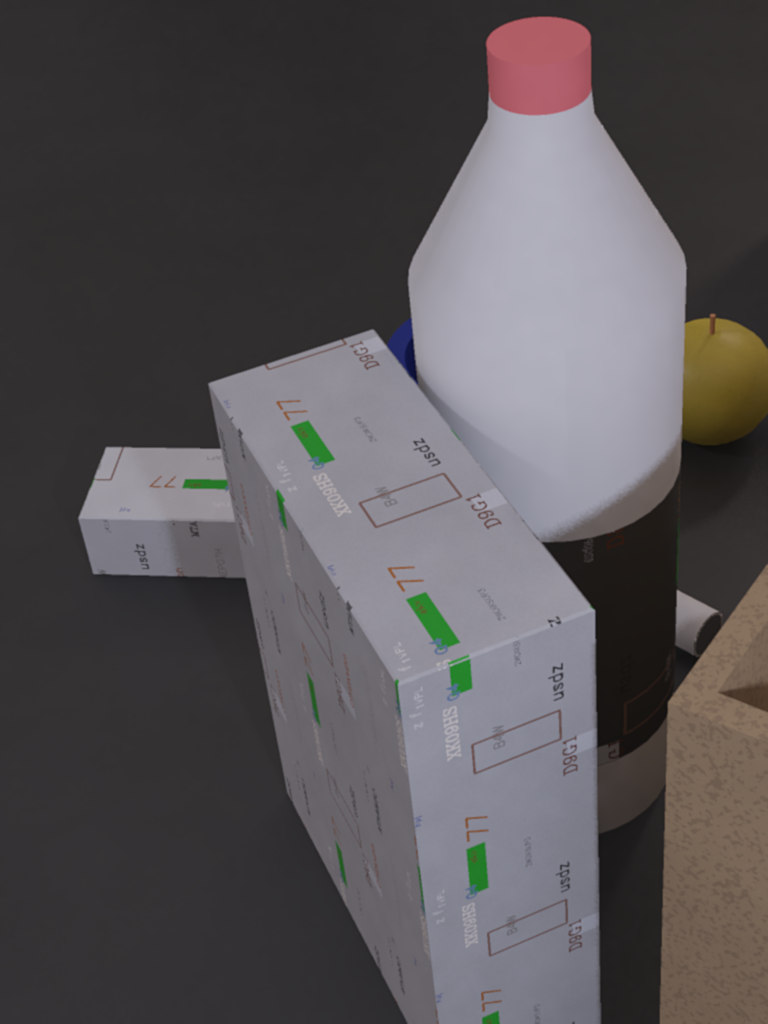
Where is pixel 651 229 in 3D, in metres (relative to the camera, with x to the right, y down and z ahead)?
(0.082, -0.086, 0.535)

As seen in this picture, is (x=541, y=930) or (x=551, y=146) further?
(x=541, y=930)

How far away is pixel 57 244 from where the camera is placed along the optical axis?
103.9cm

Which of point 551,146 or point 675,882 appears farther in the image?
point 551,146

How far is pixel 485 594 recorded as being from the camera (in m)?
0.484

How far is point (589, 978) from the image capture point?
1.929 ft

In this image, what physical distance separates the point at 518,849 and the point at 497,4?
0.836 m

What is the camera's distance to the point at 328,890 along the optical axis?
669 mm

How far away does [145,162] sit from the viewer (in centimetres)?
110.3

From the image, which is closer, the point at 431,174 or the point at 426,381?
the point at 426,381

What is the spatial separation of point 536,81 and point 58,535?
0.417 m

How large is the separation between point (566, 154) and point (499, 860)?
0.211 m

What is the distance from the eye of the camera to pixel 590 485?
561 millimetres

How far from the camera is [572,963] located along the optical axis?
578 mm

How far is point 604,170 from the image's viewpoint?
52.0 centimetres

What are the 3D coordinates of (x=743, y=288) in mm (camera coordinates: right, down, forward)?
(193, -120, 943)

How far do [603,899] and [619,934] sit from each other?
16 millimetres
